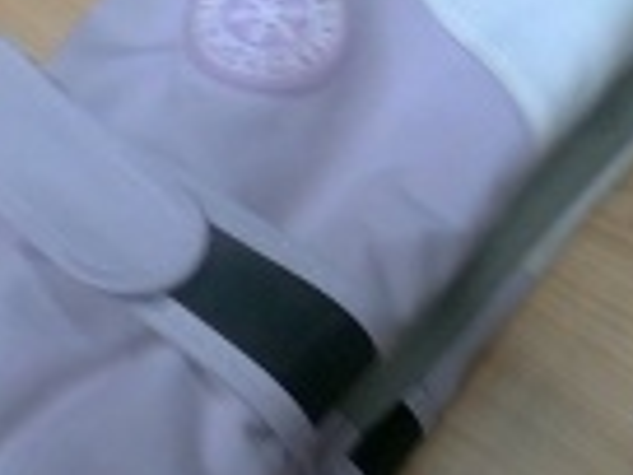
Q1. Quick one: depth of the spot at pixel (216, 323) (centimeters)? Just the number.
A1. 16.3

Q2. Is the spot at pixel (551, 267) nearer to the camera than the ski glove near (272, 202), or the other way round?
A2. ski glove near (272, 202)

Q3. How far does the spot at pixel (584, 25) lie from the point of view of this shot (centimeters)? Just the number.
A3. 19.8

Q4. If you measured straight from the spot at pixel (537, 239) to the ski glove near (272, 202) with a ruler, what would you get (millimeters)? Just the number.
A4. 76

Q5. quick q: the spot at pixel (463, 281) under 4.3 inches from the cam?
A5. no

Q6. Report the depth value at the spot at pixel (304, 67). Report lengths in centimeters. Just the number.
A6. 18.4

